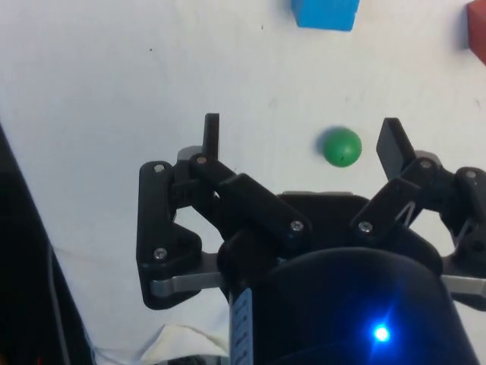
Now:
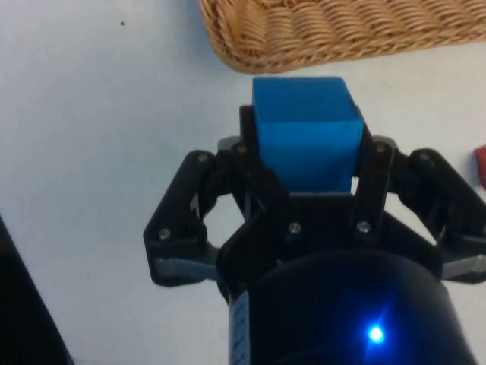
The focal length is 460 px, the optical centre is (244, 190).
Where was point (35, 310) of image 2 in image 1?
[8, 171]
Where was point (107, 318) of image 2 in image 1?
[83, 185]
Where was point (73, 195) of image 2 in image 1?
[46, 32]
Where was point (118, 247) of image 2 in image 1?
[93, 100]
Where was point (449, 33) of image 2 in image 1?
out of view
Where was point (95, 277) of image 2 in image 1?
[70, 135]
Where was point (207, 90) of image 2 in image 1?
out of view
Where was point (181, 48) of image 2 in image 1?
out of view
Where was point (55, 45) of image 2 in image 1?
out of view
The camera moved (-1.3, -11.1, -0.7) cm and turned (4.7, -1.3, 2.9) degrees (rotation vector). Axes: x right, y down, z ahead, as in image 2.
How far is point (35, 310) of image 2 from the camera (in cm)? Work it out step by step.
Same point in image 1: (8, 171)
Lens distortion: small
With the camera's turn undone = (8, 171) rotated by (-4.7, 1.3, -2.9) degrees = (21, 220)
Disparity in y = 220 − 310 = -90 px
Pixels from centre = 220 − 190 = 30 px
Depth = (focal length × move down − pixels from centre × move ahead) ÷ disparity = (460 × (-11.1) − 30 × (-0.7)) ÷ (-90) = (-5106 − (-21)) ÷ (-90) = -5085 ÷ (-90) = 56.5 cm
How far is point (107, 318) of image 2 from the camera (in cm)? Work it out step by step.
Same point in image 1: (83, 185)
Lens distortion: small
With the camera's turn undone = (83, 185) rotated by (-4.7, 1.3, -2.9) degrees = (95, 231)
Disparity in y = 231 − 318 = -87 px
Pixels from centre = 231 − 190 = 41 px
Depth = (focal length × move down − pixels from centre × move ahead) ÷ disparity = (460 × (-11.1) − 41 × (-0.7)) ÷ (-87) = (-5106 − (-28.7)) ÷ (-87) = -5077.3 ÷ (-87) = 58.4 cm
